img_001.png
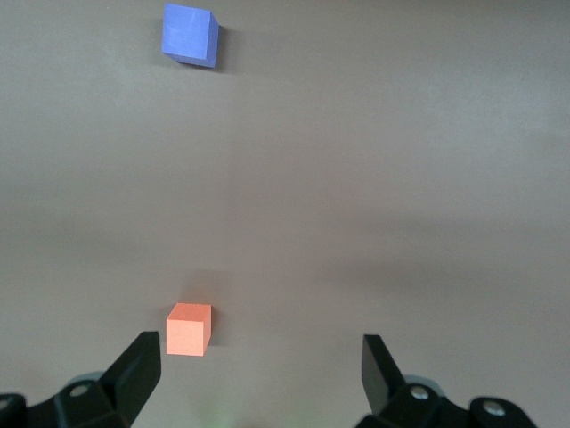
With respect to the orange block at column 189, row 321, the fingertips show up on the right side of the frame.
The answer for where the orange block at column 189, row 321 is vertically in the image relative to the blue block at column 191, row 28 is down.
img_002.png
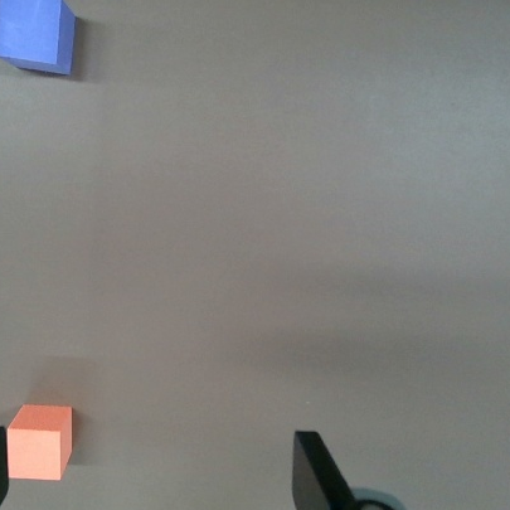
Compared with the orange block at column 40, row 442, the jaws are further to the right in the image.
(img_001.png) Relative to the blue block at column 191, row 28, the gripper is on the right.
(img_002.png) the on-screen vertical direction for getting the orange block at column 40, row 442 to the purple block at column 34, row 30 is up
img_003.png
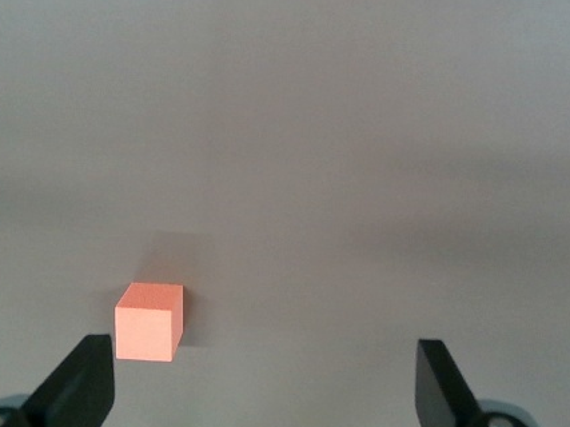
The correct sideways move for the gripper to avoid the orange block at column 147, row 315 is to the right.
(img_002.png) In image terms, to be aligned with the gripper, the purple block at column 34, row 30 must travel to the right.
